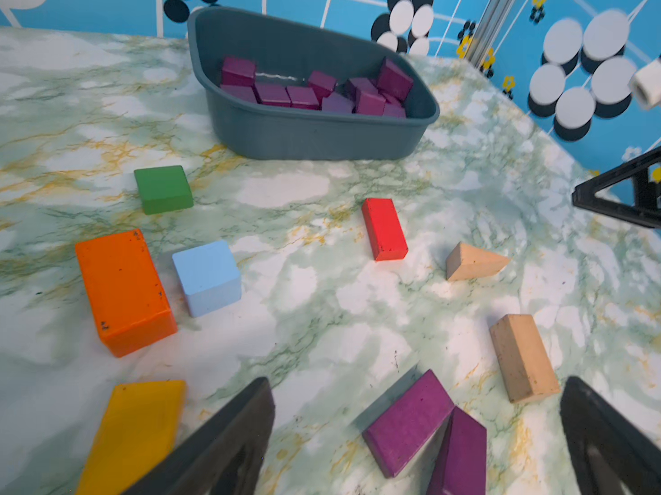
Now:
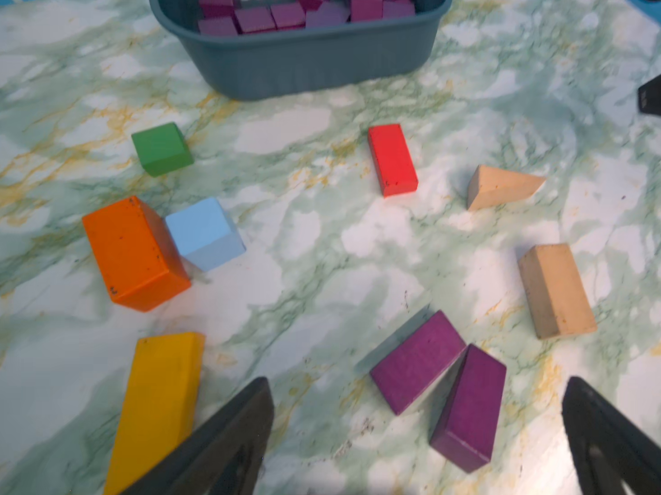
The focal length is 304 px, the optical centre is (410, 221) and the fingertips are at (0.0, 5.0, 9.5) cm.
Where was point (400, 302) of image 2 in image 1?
[391, 362]
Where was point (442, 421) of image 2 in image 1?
[435, 484]
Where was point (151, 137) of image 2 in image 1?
[156, 176]
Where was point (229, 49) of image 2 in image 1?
[253, 113]
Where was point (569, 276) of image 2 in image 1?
[535, 342]
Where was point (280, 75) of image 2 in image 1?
[292, 143]
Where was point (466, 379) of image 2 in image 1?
[455, 440]
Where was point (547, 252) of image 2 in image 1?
[517, 320]
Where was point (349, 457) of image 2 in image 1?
out of view
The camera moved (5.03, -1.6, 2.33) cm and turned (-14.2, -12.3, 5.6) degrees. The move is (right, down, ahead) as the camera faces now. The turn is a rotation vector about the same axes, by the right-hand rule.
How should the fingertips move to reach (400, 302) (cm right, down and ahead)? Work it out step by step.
In image 1: (391, 362)
Lens distortion: small
With the camera's turn undone = (391, 362) rotated by (14.2, 12.3, -5.6) degrees = (465, 277)
Parallax in x = 465 - 400 = 65 px
Pixels from centre = 465 - 410 = 55 px
Depth = (focal length * move right - pixels from centre * move ahead) / parallax = (304 * 5.03 - 55 * 2.33) / 65 = (1529.12 - 128.15) / 65 = 1400.97 / 65 = 21.6 cm
Right of the camera: about -0.7 cm
Down from the camera: about 5.4 cm
Offset = (right, down, depth) - fingertips = (-0.7, 5.4, 21.6) - (0.0, 5.0, 9.5) = (-0.7, 0.4, 12.1) cm
Between the fingers? no
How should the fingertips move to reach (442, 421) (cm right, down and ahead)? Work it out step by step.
In image 1: (435, 484)
Lens distortion: small
With the camera's turn undone = (435, 484) rotated by (14.2, 12.3, -5.6) degrees = (513, 376)
Parallax in x = 513 - 442 = 71 px
Pixels from centre = 513 - 410 = 103 px
Depth = (focal length * move right - pixels from centre * move ahead) / parallax = (304 * 5.03 - 103 * 2.33) / 71 = (1529.12 - 239.99) / 71 = 1289.13 / 71 = 18.2 cm
Right of the camera: about 1.9 cm
Down from the camera: about 11.3 cm
Offset = (right, down, depth) - fingertips = (1.9, 11.3, 18.2) - (0.0, 5.0, 9.5) = (1.9, 6.3, 8.7) cm
Between the fingers? no
